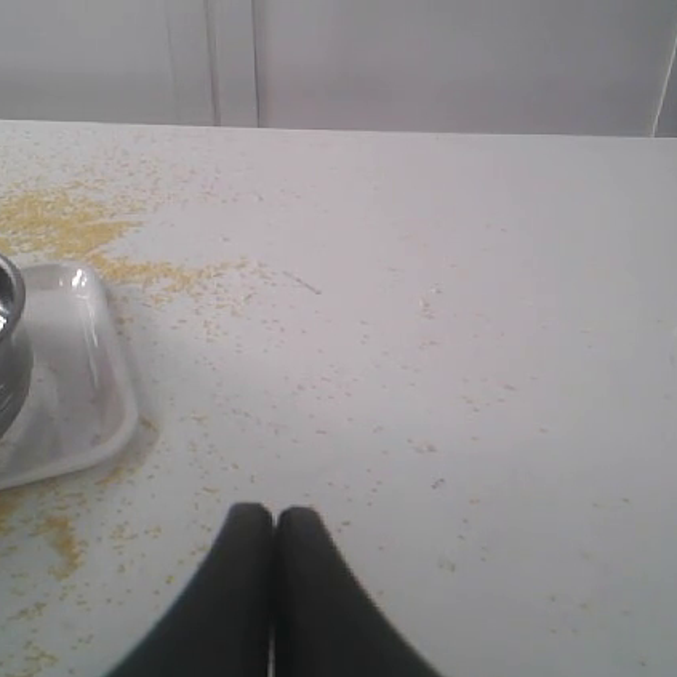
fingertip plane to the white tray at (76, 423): 253 mm.
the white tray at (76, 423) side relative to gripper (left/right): Left.
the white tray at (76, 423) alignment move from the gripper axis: Left: 95 mm, down: 97 mm.
